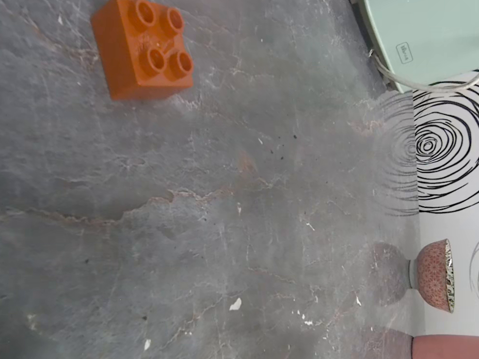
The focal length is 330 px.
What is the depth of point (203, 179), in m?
0.177
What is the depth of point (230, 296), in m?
0.187
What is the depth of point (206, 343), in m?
0.169
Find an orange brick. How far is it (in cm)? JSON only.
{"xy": [137, 28], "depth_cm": 12.6}
